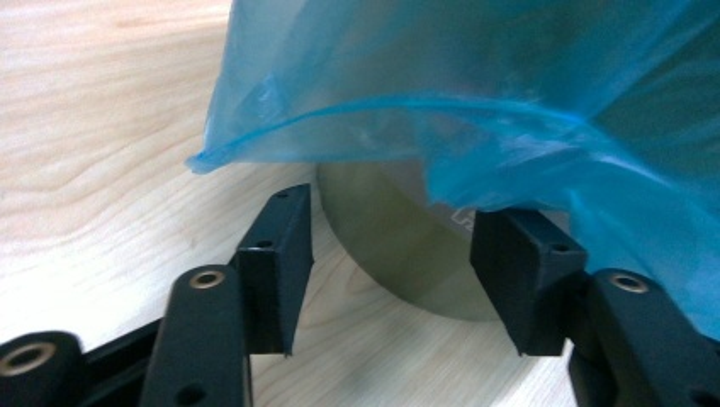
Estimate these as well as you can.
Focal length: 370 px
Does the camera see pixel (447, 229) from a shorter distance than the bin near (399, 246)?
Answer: Yes.
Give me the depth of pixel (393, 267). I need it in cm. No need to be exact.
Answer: It's about 16 cm away.
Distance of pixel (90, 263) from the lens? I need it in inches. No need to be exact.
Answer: Depth: 6 in.
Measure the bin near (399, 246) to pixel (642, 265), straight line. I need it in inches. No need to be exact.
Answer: Roughly 3 in in a straight line.
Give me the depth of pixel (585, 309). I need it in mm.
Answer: Around 69 mm.
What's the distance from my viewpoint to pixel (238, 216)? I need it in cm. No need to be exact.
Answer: The depth is 18 cm.
